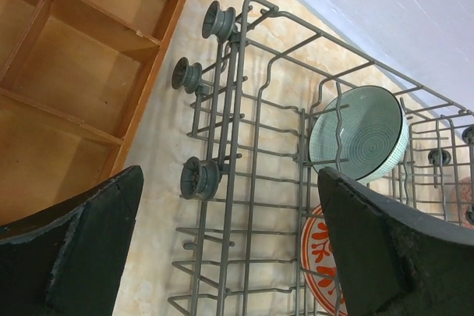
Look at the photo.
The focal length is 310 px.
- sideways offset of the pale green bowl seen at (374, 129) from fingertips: Right 0.158 m
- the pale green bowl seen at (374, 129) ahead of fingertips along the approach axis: 0.140 m
